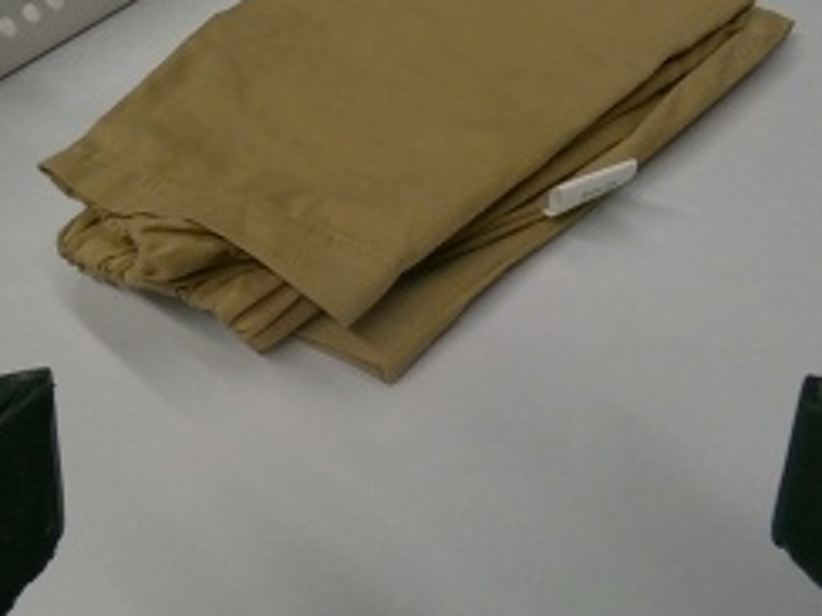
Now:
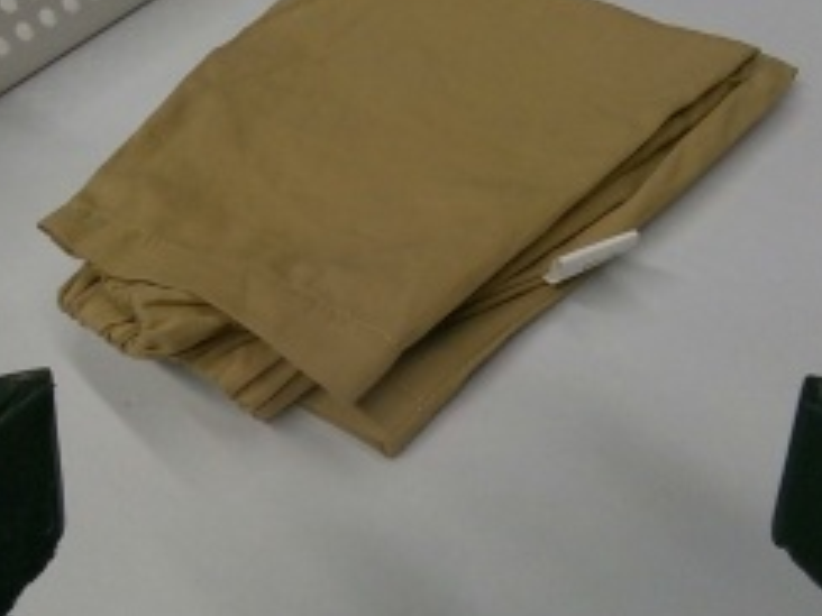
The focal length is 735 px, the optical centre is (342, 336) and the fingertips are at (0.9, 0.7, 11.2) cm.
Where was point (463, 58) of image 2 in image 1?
[461, 18]
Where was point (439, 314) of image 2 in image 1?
[438, 238]
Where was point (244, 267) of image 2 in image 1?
[242, 200]
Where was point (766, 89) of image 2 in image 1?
[762, 38]
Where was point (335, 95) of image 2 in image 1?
[335, 54]
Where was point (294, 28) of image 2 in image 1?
out of view
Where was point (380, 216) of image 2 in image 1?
[379, 156]
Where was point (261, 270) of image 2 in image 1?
[259, 202]
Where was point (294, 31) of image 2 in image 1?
out of view
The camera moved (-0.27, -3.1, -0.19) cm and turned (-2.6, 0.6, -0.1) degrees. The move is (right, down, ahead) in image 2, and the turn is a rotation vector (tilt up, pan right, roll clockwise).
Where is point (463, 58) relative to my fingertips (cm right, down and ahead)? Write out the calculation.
Same point in image 1: (461, 18)
Lens distortion: small
Without the rotation = (461, 18) rotated by (2.6, -0.6, 0.1) degrees = (456, -22)
Parallax in y = -22 - 58 = -80 px
Pixels from centre = -22 - 336 = -358 px
Depth = (focal length * move down - pixels from centre * move ahead) / parallax = (735 * (-3.1) - (-358) * (-0.19)) / (-80) = (-2278.5 - 68.02) / (-80) = -2346.52 / (-80) = 29.3 cm
Right of the camera = (x - centre x) * depth / focal length = (463 - 342) * 29.3 / 735 = 4.8 cm
Down from the camera = (y - centre y) * depth / focal length = (58 - 336) * 29.3 / 735 = -11.1 cm
Offset = (right, down, depth) - fingertips = (4.8, -11.1, 29.3) - (0.9, 0.7, 11.2) = (3.9, -11.8, 18.1) cm
If I closed now, would that point be between the fingertips? no
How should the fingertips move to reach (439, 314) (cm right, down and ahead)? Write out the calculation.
Same point in image 1: (438, 238)
Lens distortion: small
Without the rotation = (438, 238) rotated by (2.6, -0.6, 0.1) degrees = (431, 204)
Parallax in y = 204 - 314 = -110 px
Pixels from centre = 204 - 336 = -132 px
Depth = (focal length * move down - pixels from centre * move ahead) / parallax = (735 * (-3.1) - (-132) * (-0.19)) / (-110) = (-2278.5 - 25.08) / (-110) = -2303.58 / (-110) = 20.9 cm
Right of the camera = (x - centre x) * depth / focal length = (439 - 342) * 20.9 / 735 = 2.8 cm
Down from the camera = (y - centre y) * depth / focal length = (314 - 336) * 20.9 / 735 = -0.6 cm
Offset = (right, down, depth) - fingertips = (2.8, -0.6, 20.9) - (0.9, 0.7, 11.2) = (1.9, -1.3, 9.7) cm
If I closed now, would that point be between the fingertips? no
